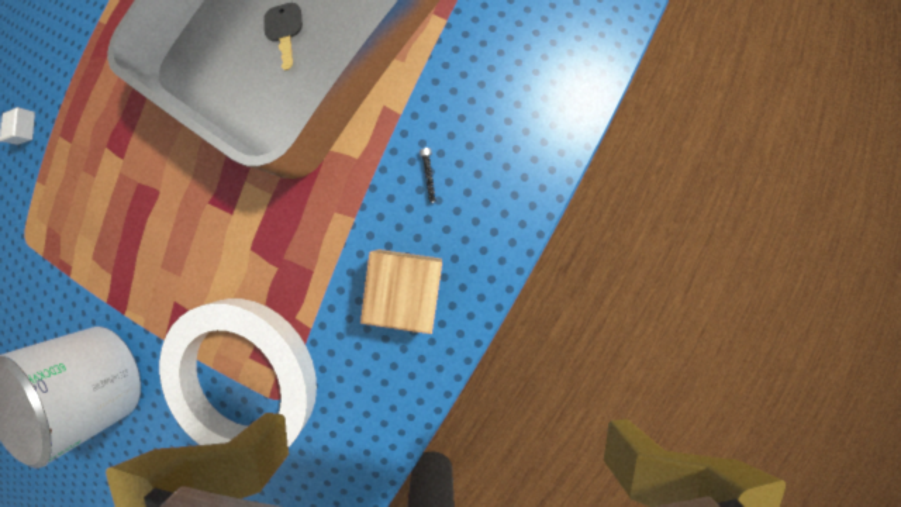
Across and up/down, how far is the bolt from where the TCP is pointing?
=> 0.5 inches left, 4.3 inches up.
Exercise: find the lateral displacement from the fingertips to the roll of tape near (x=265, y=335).
=> 4.3 inches left.
What left-right and up-down translation of the end effector aligns it with the block near (x=401, y=290), leaving depth alone?
=> 1.0 inches left, 1.6 inches up.
